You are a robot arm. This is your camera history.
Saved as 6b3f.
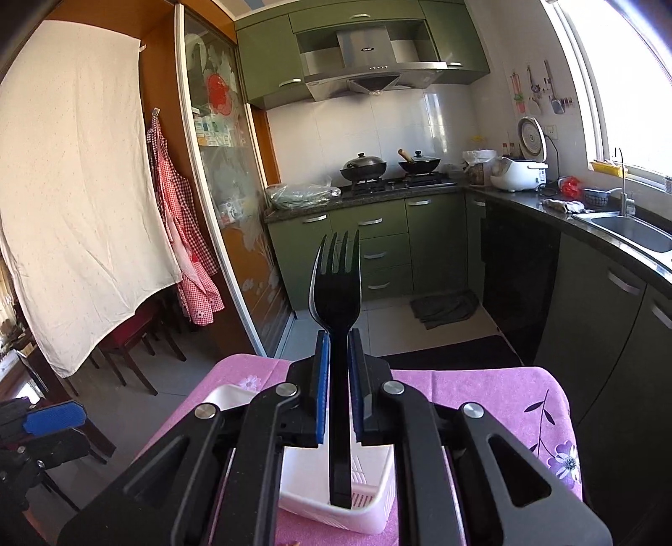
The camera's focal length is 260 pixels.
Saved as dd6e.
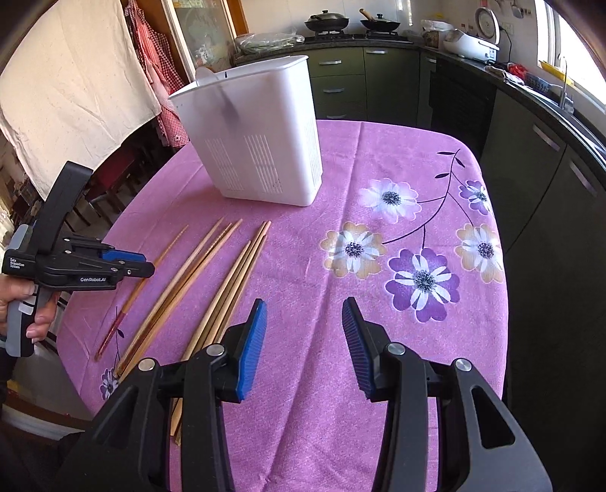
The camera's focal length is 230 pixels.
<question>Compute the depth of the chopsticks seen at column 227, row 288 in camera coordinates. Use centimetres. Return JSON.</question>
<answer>{"estimate_cm": 22}</answer>
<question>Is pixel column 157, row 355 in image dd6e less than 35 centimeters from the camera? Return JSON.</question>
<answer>{"estimate": true}</answer>
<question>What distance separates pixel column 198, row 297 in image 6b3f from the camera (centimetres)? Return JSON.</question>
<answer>{"estimate_cm": 106}</answer>
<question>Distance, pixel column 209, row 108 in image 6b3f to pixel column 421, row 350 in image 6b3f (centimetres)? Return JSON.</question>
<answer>{"estimate_cm": 176}</answer>
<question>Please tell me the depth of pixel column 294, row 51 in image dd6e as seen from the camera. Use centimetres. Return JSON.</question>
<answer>{"estimate_cm": 113}</answer>
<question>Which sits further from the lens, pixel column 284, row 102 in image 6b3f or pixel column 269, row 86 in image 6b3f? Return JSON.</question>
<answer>{"estimate": "pixel column 284, row 102 in image 6b3f"}</answer>
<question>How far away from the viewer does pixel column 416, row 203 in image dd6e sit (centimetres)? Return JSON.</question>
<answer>{"estimate_cm": 24}</answer>
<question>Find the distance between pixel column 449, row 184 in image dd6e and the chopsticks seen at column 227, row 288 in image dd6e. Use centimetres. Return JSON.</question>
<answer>{"estimate_cm": 29}</answer>
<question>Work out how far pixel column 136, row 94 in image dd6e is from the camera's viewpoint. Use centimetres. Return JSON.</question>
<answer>{"estimate_cm": 76}</answer>
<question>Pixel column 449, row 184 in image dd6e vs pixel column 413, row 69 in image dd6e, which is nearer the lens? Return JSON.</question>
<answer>{"estimate": "pixel column 449, row 184 in image dd6e"}</answer>
